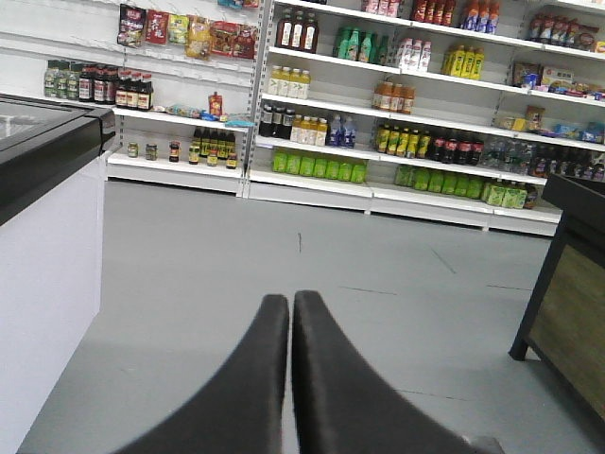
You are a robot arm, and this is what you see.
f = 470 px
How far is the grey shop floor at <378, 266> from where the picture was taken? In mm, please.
Around 2486 millimetres.

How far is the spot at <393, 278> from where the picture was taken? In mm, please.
Around 2375 millimetres.

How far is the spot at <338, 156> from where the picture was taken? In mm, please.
Around 3397 millimetres.

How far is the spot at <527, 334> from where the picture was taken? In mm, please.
Around 1824 millimetres.

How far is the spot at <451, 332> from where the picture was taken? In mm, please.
Around 1971 millimetres.

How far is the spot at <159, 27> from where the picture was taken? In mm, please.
Around 3142 millimetres.

